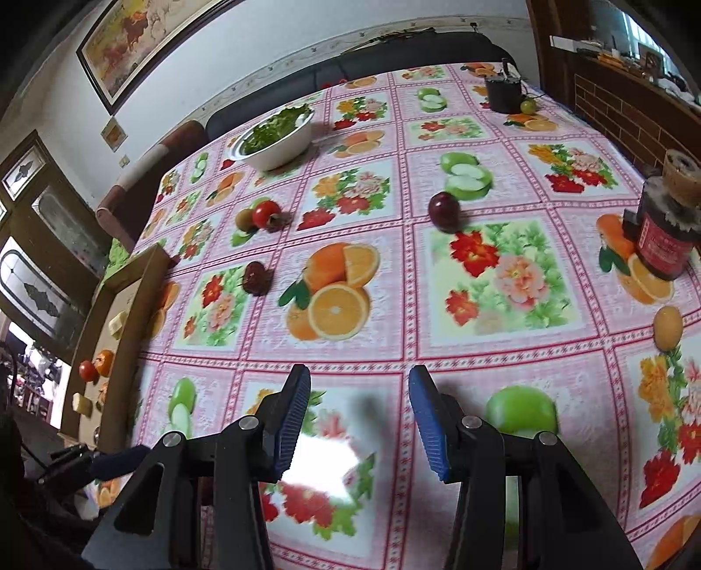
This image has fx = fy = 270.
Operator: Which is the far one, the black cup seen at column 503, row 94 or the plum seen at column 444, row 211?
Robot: the black cup
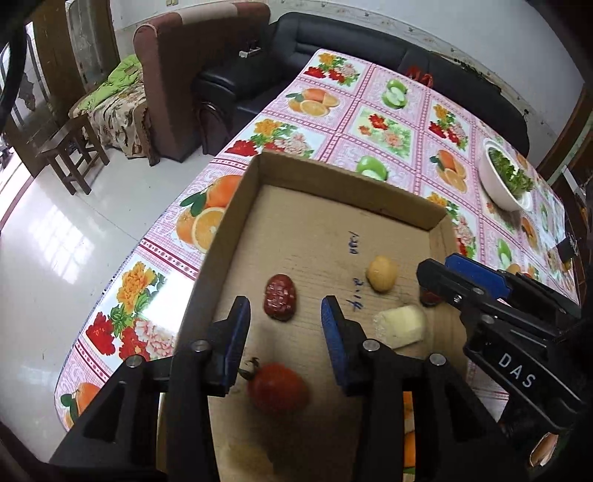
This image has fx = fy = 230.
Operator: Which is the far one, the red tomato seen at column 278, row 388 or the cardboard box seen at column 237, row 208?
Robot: the cardboard box
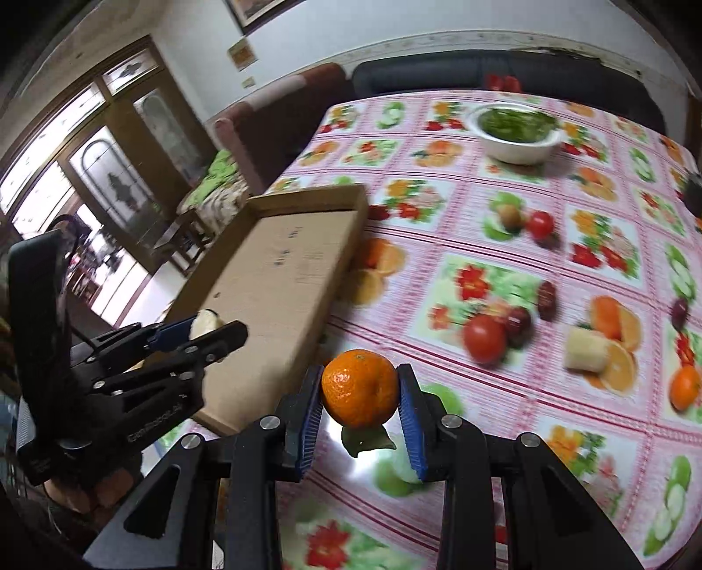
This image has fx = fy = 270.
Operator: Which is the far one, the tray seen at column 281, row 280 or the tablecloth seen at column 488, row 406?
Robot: the tray
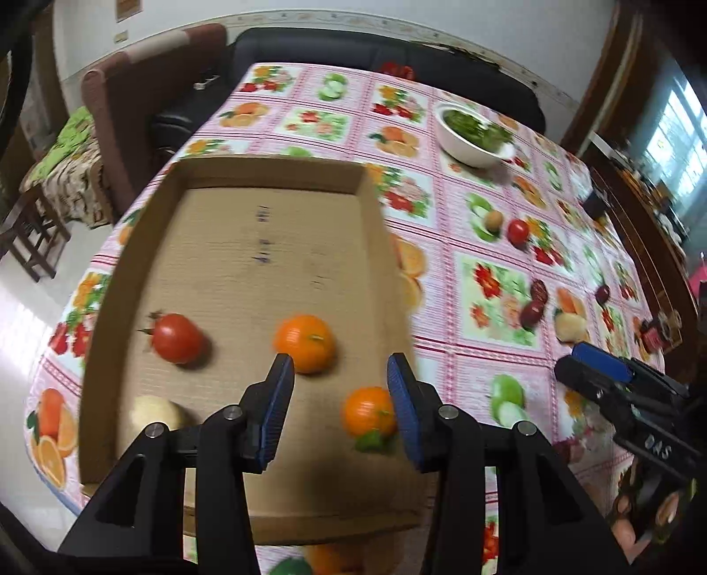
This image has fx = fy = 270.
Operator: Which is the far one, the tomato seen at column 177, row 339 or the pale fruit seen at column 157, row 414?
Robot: the tomato
